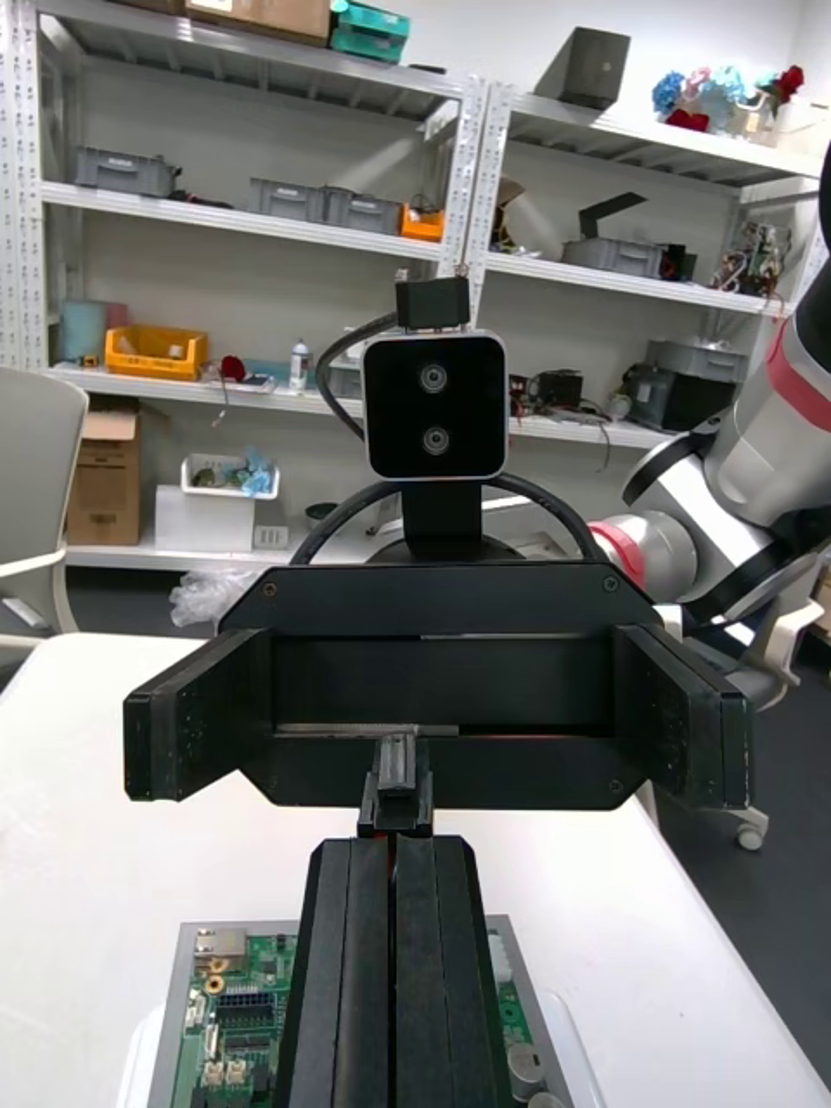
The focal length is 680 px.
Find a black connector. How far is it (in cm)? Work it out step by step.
Position in the image: (445, 302)
Opposite edges: (396, 307), (467, 301)
Size in the image = √((467 - 396)² + (307 - 301)²) = 71 px
Actual size ≈ 2.1 cm
Distance = focal length × actual size / size in the image = 680 × 2.1 / 71 = 20.1 cm
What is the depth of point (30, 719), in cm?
74.8
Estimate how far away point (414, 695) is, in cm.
18.2
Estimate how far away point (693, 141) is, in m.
2.304
